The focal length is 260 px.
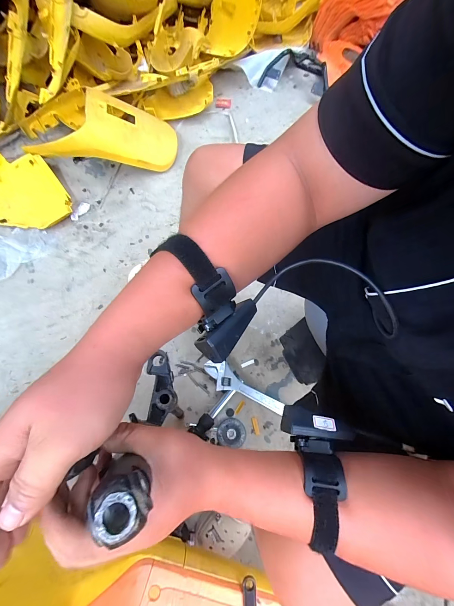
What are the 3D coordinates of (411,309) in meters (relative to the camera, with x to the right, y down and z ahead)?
(0.175, 0.006, 0.249)

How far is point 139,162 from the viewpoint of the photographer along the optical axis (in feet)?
3.305

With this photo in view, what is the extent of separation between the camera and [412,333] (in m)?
0.242

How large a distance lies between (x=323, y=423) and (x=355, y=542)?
3.72 inches

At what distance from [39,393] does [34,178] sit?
4.078 feet

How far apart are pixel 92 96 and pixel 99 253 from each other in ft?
1.805

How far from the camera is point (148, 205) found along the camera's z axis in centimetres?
102.6

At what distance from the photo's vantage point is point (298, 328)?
0.698 metres

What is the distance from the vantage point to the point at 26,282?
92.2 cm

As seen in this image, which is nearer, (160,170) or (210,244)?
(210,244)

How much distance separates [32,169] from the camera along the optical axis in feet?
3.367

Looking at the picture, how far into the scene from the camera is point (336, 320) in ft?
1.316

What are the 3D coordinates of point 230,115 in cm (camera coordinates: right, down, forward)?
(1.2, -82.1, 114.1)

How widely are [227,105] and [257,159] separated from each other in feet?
3.976

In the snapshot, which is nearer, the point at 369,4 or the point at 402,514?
the point at 402,514

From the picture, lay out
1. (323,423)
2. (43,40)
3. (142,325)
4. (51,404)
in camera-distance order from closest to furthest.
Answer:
(51,404) → (142,325) → (323,423) → (43,40)

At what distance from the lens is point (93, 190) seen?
1043 mm

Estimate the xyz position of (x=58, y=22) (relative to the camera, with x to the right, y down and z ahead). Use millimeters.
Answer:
(-659, -1095, 1007)

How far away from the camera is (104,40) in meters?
1.126

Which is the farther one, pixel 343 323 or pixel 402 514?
pixel 343 323

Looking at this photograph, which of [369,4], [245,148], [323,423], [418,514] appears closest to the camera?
[418,514]

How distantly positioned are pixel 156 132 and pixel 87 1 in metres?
0.772

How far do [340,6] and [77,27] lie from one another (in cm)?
117.9
